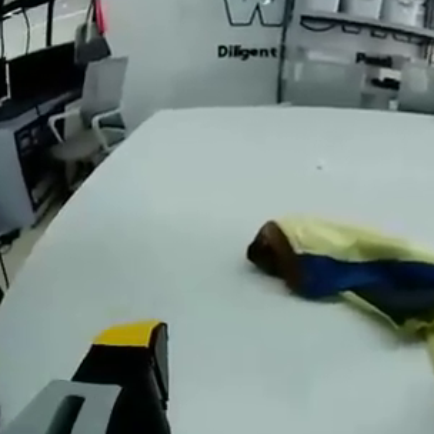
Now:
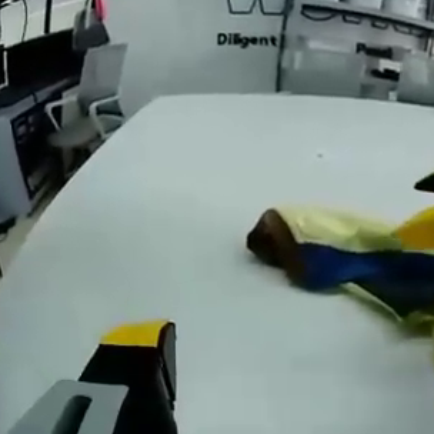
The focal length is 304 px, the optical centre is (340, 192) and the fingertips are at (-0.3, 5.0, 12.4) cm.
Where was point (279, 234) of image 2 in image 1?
[278, 245]
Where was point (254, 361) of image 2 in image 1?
[253, 367]
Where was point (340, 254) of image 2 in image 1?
[338, 264]
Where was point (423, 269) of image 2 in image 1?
[418, 277]
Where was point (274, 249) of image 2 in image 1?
[274, 259]
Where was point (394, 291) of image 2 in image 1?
[390, 300]
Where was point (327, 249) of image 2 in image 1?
[325, 259]
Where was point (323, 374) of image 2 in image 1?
[320, 379]
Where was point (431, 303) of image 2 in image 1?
[427, 310]
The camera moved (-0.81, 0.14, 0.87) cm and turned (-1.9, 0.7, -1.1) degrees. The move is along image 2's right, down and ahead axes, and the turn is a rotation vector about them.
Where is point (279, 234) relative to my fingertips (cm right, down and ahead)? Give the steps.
In image 1: (278, 245)
Lens distortion: small
Without the rotation = (278, 245) rotated by (1.9, -0.7, 1.1) degrees = (274, 234)
Shift in x = 274 - 279 = -5 px, too small to triangulate
Depth by eye: about 29.3 cm
Right of the camera = (x - centre x) * depth / focal length = (279 - 340) * 29.3 / 304 = -5.9 cm
Down from the camera = (y - centre y) * depth / focal length = (234 - 192) * 29.3 / 304 = 4.0 cm
From the fingertips = (right, down, depth) - fingertips = (-5.9, 4.0, 29.3) - (-0.3, 5.0, 12.4) = (-5.6, -1.0, 16.9) cm
Between the fingers? no
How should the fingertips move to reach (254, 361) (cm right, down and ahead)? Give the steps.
In image 1: (253, 367)
Lens distortion: too large to triangulate
Depth by eye: about 20.5 cm
Right of the camera: about -6.7 cm
Down from the camera: about 13.3 cm
From the fingertips = (right, down, depth) - fingertips = (-6.7, 13.3, 20.5) - (-0.3, 5.0, 12.4) = (-6.4, 8.3, 8.1) cm
Between the fingers? no
